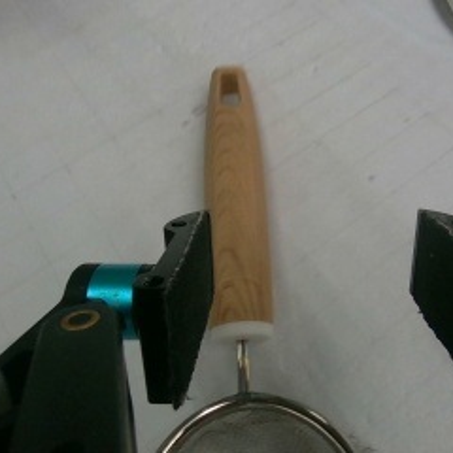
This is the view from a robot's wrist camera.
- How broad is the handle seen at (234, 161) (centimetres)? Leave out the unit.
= 2.2
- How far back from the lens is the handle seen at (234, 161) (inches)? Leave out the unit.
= 6.4
